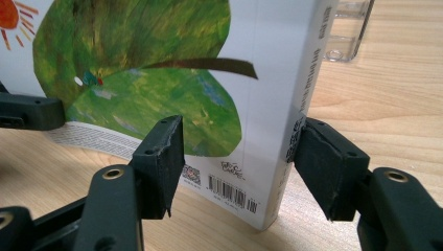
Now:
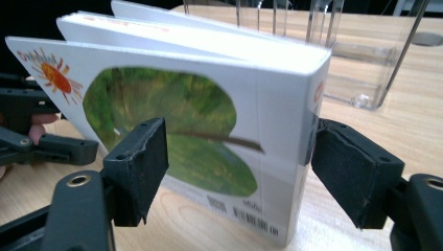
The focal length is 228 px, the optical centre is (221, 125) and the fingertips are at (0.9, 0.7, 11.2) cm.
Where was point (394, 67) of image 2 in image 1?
[363, 20]
